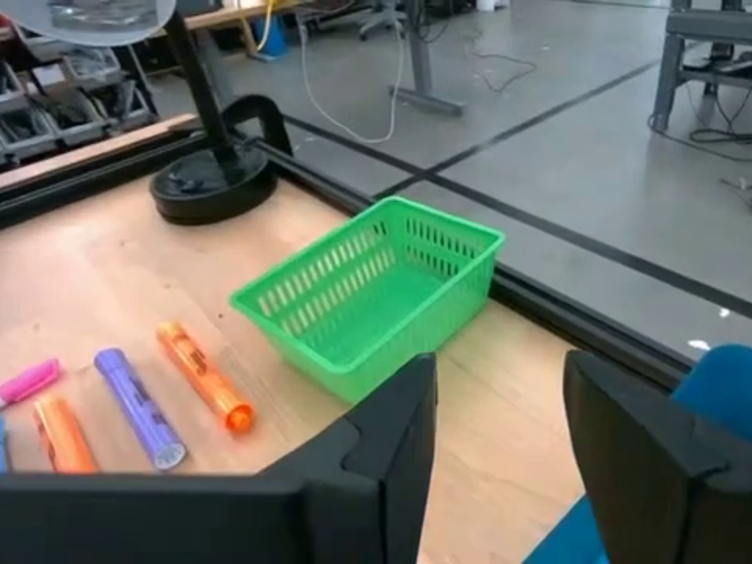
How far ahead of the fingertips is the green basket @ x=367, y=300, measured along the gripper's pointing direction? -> Only counting the approach direction, the green basket @ x=367, y=300 is forward of the fingertip plane by 26.4 cm.
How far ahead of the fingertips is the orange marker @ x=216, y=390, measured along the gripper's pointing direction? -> Only counting the approach direction, the orange marker @ x=216, y=390 is forward of the fingertip plane by 17.4 cm.
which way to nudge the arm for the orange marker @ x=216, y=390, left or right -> The orange marker @ x=216, y=390 lies to the gripper's left.
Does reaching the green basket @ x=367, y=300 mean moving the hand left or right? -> For alignment with the green basket @ x=367, y=300, the direction of travel is left.
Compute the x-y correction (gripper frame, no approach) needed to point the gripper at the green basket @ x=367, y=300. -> In gripper coordinates, pointing the fingers straight at the green basket @ x=367, y=300 calls for a shift of 7.3 cm left and 9.3 cm down.
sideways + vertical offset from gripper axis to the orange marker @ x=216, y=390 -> Aligning the claw with the orange marker @ x=216, y=390 in the tool frame takes 15.5 cm left and 11.7 cm down.
